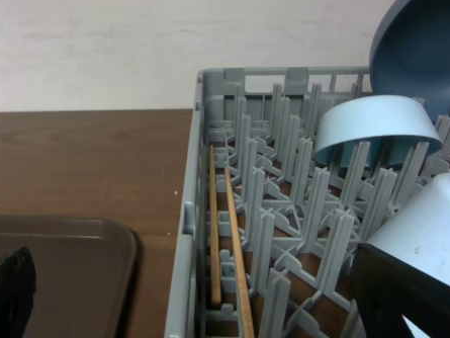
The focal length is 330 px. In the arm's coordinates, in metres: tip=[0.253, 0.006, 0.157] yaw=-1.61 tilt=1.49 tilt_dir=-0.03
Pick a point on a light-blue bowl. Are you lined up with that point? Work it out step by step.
Light-blue bowl: at (370, 125)
Going straight down, the gripper lands: below the image
Gap right in the image ≈ 0.165 m
Gap up in the image ≈ 0.210 m
Image right, in the arm's axes = (cos(yaw), sin(yaw)) = (cos(-1.61), sin(-1.61)) = (-0.039, -0.999)
Image up, in the arm's axes = (-sin(yaw), cos(yaw)) = (0.999, -0.039)
Move = gap right · image right + gap up · image up = 0.165 · (-0.039, -0.999) + 0.210 · (0.999, -0.039) = (0.203, -0.173) m
New position = tip + move = (0.253, 0.006) + (0.203, -0.173) = (0.456, -0.167) m
Length of the move = √(0.203² + (-0.173)²) = 0.267 m
Lined up (within 0.02 m)? 0.267 ≥ 0.02, so no
